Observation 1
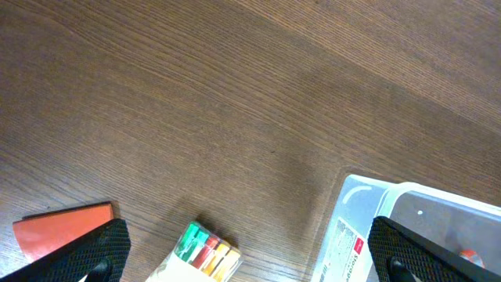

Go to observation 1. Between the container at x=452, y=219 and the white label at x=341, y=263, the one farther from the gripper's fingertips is the container.
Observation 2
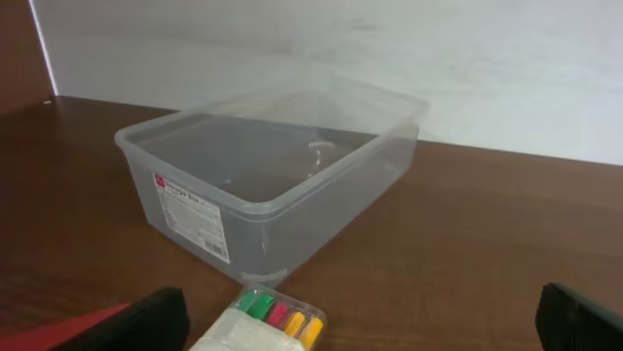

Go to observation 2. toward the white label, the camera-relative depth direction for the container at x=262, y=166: closer
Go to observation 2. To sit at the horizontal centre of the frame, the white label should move right.
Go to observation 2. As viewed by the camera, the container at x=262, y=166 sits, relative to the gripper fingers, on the left.
